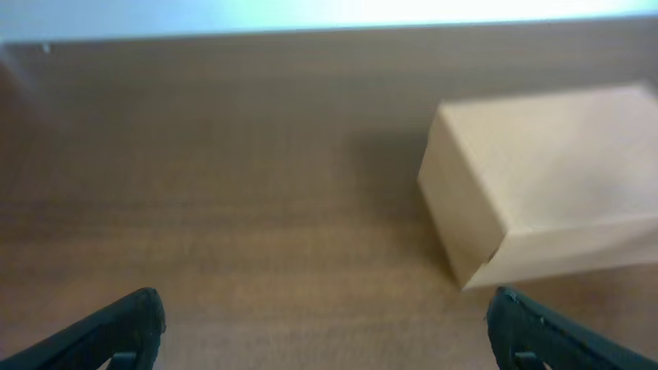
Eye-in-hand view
With the gripper as reference, the box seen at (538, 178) sits to the right.
Ignoring sideways offset, the box is ahead of the fingertips along the approach axis by 153 mm.
